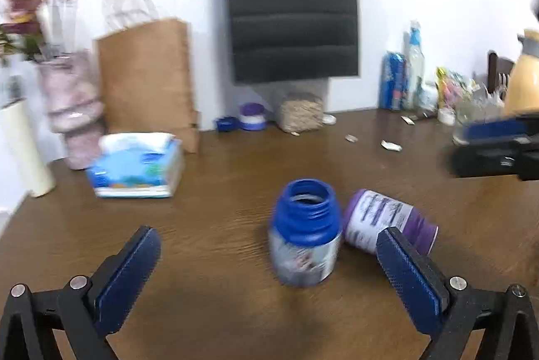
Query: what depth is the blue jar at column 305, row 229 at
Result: 19.3 cm
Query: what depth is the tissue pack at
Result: 34.3 cm
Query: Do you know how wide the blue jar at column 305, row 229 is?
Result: 6.1 cm
